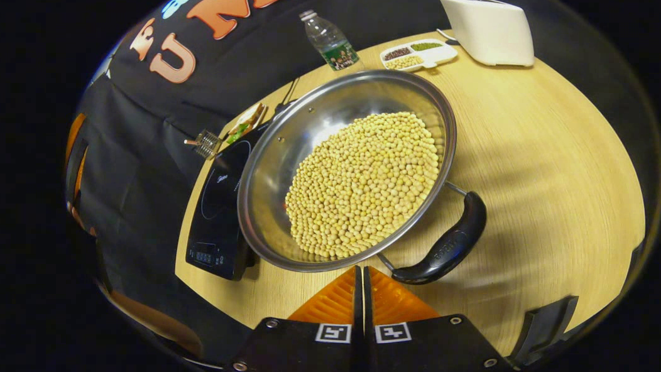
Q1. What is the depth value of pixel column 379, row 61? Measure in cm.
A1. Estimated at 38.4 cm.

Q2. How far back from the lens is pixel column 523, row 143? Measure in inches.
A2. Somewhere near 5.2 in.

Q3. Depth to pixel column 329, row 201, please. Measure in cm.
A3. I'd estimate 22.7 cm.

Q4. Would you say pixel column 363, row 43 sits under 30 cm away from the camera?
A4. Nope

